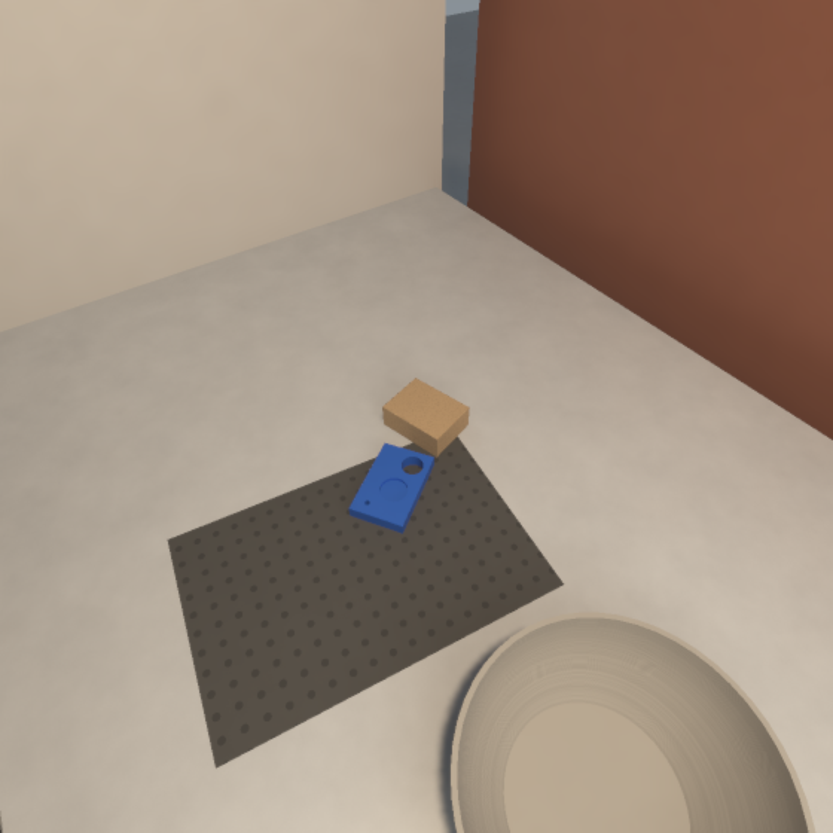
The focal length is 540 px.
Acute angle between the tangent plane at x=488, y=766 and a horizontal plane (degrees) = 54
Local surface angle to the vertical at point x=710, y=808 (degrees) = 37
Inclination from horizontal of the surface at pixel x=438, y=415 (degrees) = 0
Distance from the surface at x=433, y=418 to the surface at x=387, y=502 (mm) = 103
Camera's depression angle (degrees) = 48
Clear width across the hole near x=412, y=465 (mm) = 23
